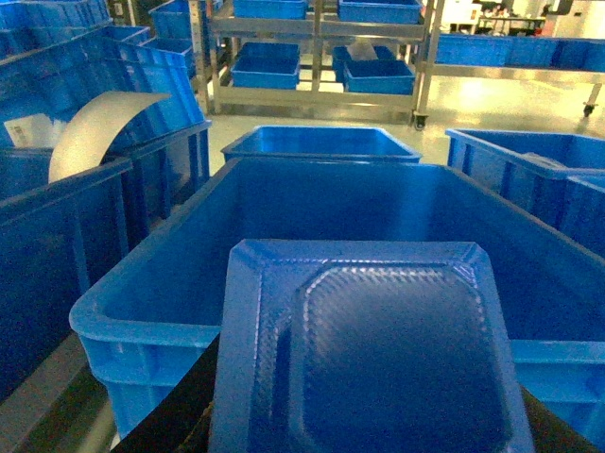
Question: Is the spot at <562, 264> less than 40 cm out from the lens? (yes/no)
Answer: yes

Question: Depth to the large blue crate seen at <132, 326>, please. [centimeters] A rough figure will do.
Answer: 17

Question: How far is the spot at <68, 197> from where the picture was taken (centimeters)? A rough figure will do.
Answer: 40

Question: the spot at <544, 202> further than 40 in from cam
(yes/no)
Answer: no

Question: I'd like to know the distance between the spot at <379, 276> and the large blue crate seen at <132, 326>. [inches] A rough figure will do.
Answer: 6

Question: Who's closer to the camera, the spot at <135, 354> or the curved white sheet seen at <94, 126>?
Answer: spot at <135, 354>

